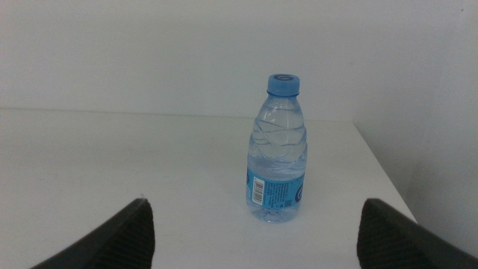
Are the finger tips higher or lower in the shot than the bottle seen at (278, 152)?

Lower

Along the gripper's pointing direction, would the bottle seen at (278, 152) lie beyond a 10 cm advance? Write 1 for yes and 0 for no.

1

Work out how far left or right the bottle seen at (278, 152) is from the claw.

Right: 3.4 cm

